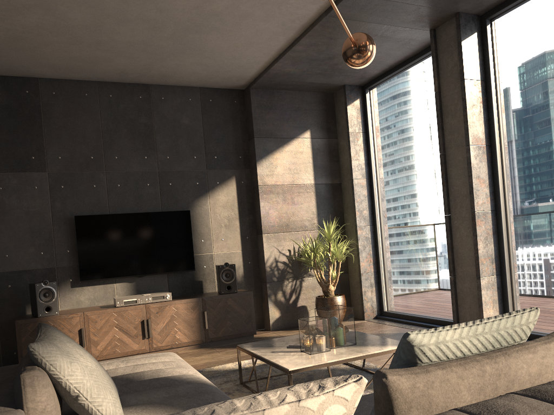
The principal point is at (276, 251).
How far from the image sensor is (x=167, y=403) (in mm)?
2139

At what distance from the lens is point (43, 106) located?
5111 mm

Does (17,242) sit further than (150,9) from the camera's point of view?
Yes

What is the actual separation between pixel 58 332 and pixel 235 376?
6.44 feet

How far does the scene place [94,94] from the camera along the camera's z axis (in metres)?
5.33

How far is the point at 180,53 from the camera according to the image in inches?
189

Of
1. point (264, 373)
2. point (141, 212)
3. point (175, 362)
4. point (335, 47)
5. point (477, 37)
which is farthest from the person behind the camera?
point (141, 212)

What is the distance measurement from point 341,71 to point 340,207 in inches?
67.8

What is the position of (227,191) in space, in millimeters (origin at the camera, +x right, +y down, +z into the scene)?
(-614, -748, 5929)

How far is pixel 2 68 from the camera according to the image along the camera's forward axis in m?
4.79

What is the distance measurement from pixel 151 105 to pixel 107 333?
105 inches

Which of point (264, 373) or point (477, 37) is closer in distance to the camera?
point (264, 373)

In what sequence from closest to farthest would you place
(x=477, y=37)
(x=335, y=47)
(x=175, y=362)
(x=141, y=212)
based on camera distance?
1. (x=175, y=362)
2. (x=477, y=37)
3. (x=335, y=47)
4. (x=141, y=212)

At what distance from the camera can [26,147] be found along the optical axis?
16.5 ft

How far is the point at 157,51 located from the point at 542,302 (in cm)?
426

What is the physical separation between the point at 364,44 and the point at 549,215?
241cm

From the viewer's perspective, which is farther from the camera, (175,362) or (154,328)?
(154,328)

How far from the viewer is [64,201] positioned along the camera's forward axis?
5.17 metres

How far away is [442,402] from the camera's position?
50.4 inches

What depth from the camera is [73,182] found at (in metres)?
5.22

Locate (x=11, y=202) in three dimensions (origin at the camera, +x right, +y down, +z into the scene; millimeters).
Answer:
(-2762, -509, 4973)

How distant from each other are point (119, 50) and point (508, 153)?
3.77m

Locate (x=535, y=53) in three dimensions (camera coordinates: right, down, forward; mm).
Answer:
(2152, -1651, 3980)
